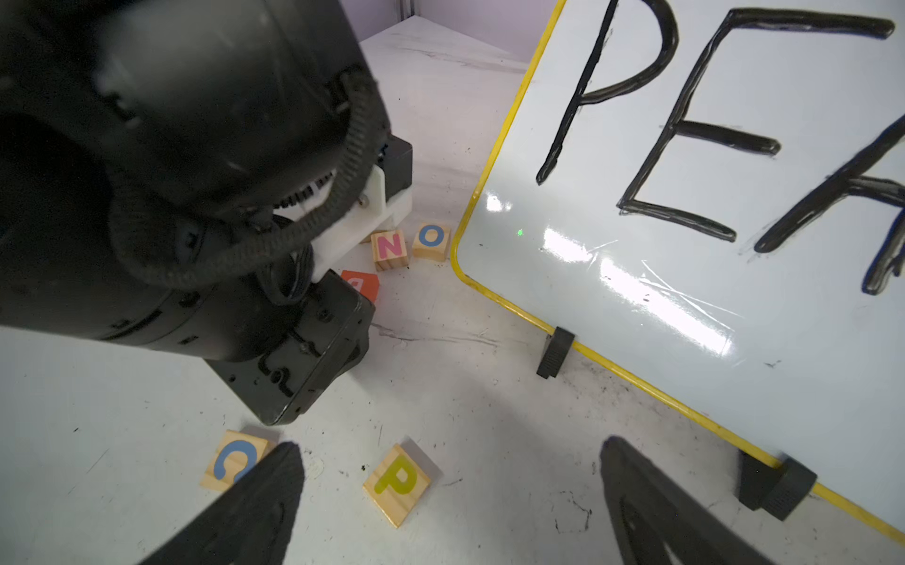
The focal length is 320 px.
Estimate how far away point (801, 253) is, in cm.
18.0
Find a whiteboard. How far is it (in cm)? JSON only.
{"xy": [749, 314], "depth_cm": 18.9}
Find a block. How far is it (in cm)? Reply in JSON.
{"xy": [397, 483], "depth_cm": 18.9}
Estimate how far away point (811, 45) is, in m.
0.178
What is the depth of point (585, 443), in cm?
21.5
